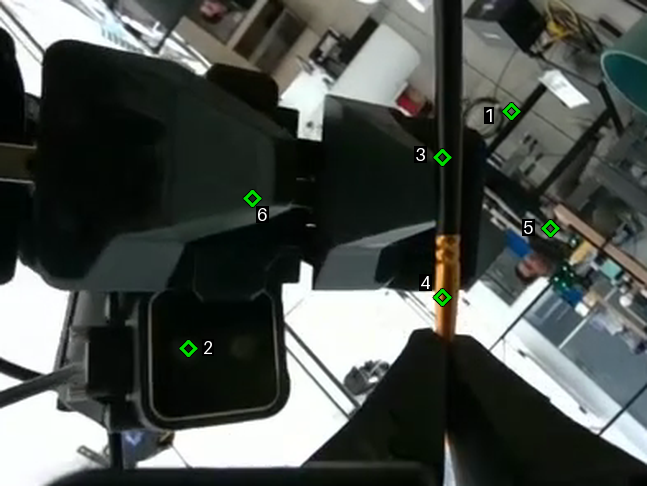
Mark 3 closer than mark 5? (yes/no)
yes
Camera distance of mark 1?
I'd estimate 345.5cm.
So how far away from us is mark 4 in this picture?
Looks like 10.0cm.
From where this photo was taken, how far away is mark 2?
Its depth is about 18.2cm.
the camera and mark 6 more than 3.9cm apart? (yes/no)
yes
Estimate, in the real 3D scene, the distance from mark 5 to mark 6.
My estimate is 326.8cm.
